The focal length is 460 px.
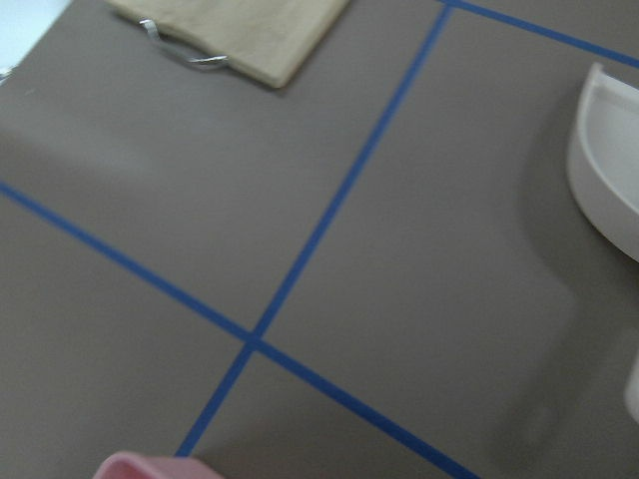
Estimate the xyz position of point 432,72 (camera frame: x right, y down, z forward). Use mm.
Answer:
(110, -166, 452)

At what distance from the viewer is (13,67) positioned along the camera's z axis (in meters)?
0.522

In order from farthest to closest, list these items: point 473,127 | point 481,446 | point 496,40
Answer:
1. point 496,40
2. point 473,127
3. point 481,446

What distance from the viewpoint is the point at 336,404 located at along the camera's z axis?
357 millimetres

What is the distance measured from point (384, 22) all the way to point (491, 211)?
23.2 cm

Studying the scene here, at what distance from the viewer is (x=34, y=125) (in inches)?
19.22

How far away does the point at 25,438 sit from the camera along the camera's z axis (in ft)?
1.241

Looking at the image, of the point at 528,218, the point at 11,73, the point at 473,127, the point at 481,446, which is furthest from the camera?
the point at 11,73

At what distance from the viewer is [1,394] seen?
0.393 metres

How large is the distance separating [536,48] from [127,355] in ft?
1.543

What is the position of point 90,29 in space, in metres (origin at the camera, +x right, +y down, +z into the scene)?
(-0.262, -0.243, 0.527)

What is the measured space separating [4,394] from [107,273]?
129 mm

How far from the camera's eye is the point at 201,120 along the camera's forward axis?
465 millimetres

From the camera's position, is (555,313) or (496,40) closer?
(555,313)

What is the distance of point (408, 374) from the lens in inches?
14.12

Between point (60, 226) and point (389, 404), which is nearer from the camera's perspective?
point (389, 404)

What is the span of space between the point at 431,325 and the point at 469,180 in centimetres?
13.4

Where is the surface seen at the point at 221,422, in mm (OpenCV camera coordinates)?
(-77, 141, 363)

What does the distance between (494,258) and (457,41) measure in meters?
0.228

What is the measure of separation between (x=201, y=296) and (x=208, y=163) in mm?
132

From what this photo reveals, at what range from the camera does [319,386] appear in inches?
14.28

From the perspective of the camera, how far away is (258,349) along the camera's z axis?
1.243 feet
